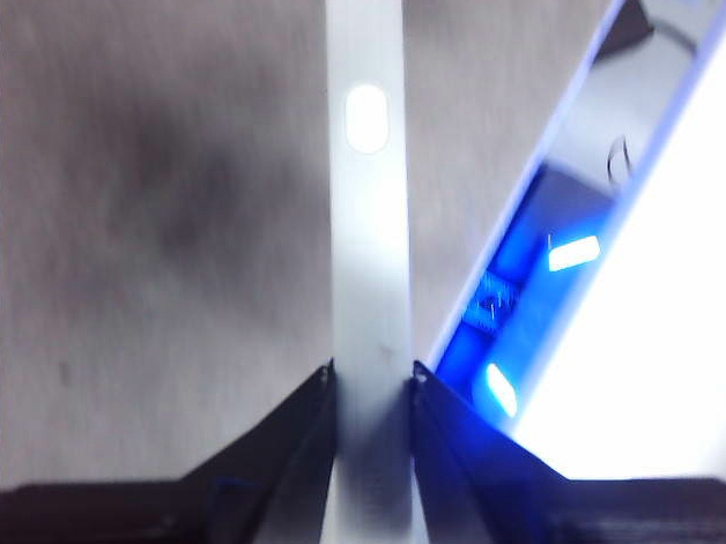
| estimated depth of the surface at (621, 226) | 25.8 cm |
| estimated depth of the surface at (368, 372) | 11.4 cm |
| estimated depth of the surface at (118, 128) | 25.1 cm |
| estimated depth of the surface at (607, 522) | 5.2 cm |
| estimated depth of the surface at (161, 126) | 25.1 cm |
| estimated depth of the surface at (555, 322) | 26.1 cm |
